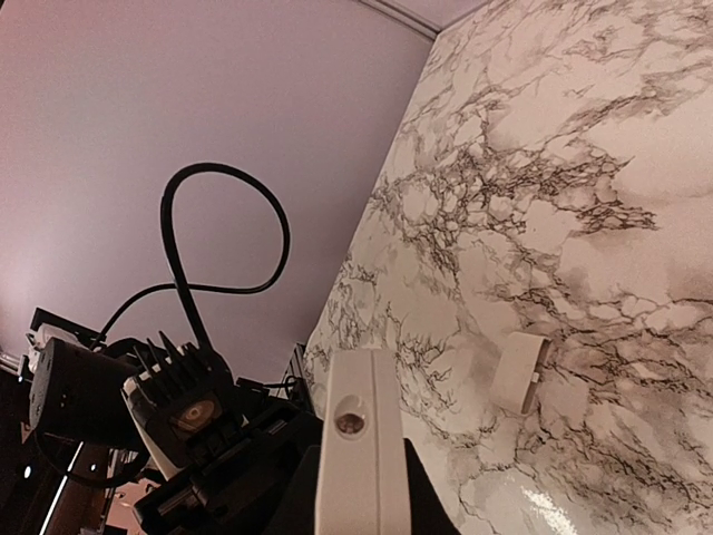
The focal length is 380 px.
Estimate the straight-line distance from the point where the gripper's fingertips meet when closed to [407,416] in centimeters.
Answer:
28.4

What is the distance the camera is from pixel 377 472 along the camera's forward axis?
67 mm

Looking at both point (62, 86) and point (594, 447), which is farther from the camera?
point (62, 86)

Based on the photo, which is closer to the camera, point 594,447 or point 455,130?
point 594,447

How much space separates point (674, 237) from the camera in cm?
16.2

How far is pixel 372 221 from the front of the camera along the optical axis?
0.636m

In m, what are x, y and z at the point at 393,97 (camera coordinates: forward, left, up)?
(0.725, -0.093, 0.338)

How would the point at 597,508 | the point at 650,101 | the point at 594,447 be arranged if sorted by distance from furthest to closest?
1. the point at 650,101
2. the point at 594,447
3. the point at 597,508

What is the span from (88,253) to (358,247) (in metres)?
0.537

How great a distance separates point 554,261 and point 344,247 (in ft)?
1.763

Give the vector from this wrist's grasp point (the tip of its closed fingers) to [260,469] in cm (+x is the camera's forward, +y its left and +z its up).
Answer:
(6.0, 4.2, -4.1)

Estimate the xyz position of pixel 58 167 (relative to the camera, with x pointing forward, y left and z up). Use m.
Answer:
(0.594, 0.573, 0.192)

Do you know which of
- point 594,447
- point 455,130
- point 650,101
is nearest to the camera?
point 594,447

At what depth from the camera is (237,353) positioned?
2.525ft

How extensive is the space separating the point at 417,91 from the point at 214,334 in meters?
0.621

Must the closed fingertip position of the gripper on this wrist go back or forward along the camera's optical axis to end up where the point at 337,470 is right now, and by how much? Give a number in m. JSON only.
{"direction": "back", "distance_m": 0.028}

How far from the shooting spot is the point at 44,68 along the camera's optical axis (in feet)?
1.754

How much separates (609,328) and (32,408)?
1.121 feet

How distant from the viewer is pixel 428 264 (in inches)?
16.66

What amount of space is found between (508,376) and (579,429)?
6.8 cm

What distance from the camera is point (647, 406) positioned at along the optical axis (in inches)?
5.86

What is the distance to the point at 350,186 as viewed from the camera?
29.20 inches

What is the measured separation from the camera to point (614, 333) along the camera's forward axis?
0.186 meters

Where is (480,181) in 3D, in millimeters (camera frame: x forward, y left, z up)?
(376, -138, 87)

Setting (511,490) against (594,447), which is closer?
(594,447)

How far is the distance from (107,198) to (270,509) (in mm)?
687

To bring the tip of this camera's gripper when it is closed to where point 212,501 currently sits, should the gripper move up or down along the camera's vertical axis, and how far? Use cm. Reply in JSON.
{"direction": "down", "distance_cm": 5.0}
